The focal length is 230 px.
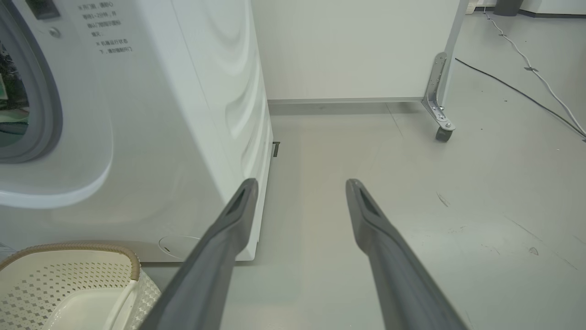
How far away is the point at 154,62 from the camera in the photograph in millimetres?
191

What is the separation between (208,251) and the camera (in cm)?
7.1

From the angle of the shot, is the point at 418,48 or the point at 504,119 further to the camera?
the point at 504,119

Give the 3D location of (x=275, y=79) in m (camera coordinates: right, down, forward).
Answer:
(-0.060, -0.343, 0.770)

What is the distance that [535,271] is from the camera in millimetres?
422

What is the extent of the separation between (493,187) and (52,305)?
1.052 m

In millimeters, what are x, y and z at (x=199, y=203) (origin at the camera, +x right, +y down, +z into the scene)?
(-135, 34, 324)

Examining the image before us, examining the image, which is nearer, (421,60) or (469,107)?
(421,60)

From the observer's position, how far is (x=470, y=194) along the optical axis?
57.6 centimetres

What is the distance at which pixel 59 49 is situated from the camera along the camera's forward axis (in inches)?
7.71

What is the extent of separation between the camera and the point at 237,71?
41.0 cm

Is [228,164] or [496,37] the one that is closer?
[228,164]

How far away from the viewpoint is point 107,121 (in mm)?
246

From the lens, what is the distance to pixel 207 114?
0.276 meters

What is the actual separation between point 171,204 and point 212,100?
0.159 meters

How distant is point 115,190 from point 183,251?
17.7 cm

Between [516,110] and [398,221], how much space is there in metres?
0.804

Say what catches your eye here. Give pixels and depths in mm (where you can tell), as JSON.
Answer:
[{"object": "grey floor", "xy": [412, 206], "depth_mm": 565}, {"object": "washing machine", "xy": [174, 115], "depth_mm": 227}, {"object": "dark cable", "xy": [525, 95]}]
